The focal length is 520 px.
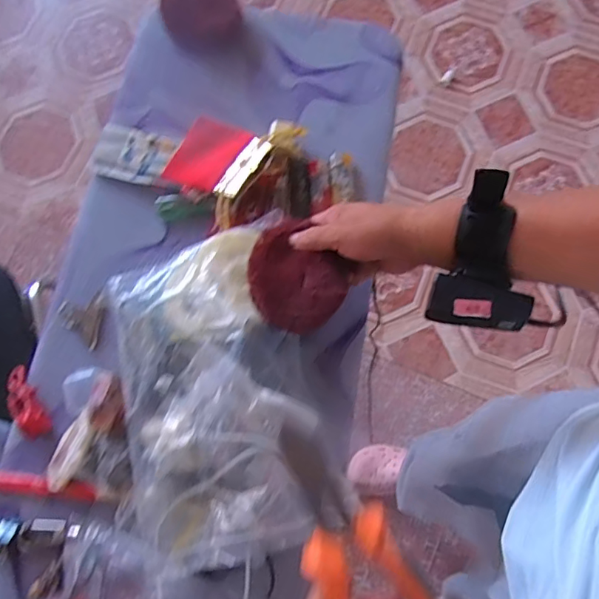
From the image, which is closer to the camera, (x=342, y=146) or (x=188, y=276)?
(x=188, y=276)

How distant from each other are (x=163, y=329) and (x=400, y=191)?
3.266 feet

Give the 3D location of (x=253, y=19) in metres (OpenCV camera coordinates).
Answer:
(-0.050, -0.300, 0.552)

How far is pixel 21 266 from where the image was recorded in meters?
1.263

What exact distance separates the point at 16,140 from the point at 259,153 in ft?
3.796

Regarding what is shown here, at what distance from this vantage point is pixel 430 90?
1.372m

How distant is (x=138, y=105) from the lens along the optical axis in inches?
21.39

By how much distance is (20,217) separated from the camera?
1.285 m

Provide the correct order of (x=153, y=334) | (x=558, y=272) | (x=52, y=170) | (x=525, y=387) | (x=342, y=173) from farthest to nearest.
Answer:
(x=52, y=170)
(x=525, y=387)
(x=342, y=173)
(x=153, y=334)
(x=558, y=272)

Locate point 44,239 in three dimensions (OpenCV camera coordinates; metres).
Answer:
(-0.633, -0.149, 1.277)

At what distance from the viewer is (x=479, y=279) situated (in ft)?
1.192

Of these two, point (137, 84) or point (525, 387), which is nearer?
point (137, 84)

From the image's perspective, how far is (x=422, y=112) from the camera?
1.358 metres

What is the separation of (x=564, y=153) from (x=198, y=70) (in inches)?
43.30

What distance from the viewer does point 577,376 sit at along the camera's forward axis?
1.168 m

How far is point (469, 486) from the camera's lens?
21.33 inches

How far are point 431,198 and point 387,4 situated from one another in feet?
1.988

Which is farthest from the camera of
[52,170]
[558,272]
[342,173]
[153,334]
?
[52,170]

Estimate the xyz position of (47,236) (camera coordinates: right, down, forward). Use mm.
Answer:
(-627, -157, 1283)

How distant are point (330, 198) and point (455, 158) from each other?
963mm

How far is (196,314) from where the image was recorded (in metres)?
0.423

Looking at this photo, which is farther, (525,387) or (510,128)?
(510,128)

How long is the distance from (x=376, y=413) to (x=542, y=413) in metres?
0.672
